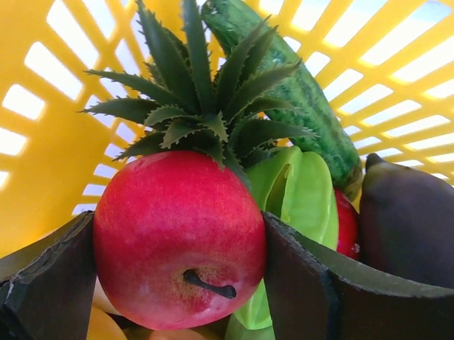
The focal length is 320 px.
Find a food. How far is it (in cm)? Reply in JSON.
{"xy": [427, 226], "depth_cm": 15.6}
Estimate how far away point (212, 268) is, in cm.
11.8
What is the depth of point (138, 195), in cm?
11.6
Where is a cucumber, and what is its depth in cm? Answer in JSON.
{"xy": [231, 18], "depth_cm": 12.8}
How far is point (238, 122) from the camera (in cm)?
15.1
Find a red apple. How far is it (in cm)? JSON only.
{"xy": [179, 224], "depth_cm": 11.1}
